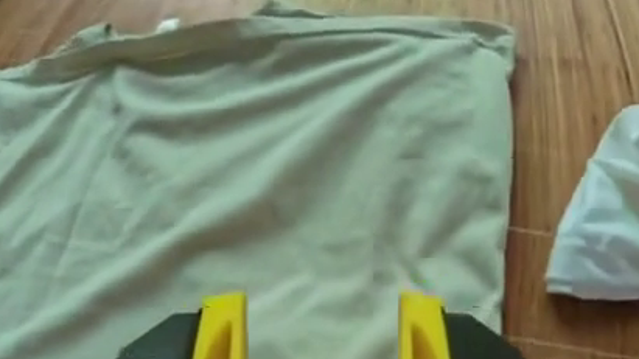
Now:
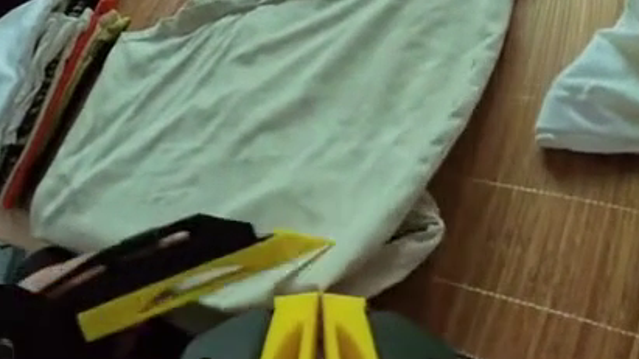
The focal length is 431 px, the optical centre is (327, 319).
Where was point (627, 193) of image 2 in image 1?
[632, 339]
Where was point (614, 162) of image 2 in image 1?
[618, 307]
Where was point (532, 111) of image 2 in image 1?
[534, 250]
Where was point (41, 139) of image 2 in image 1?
out of view
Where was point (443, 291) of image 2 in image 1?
out of view
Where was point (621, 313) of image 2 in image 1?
out of view
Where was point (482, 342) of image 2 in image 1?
out of view
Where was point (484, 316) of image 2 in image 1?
out of view
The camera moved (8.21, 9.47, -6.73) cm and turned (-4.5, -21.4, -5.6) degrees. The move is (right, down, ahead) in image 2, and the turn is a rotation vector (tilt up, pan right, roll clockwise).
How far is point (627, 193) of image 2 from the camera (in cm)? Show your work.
In image 1: (632, 339)
Lens distortion: too large to triangulate
Estimated depth ≈ 21.2 cm
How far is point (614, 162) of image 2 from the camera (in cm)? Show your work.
In image 1: (618, 307)
Lens distortion: too large to triangulate
Estimated depth ≈ 22.0 cm
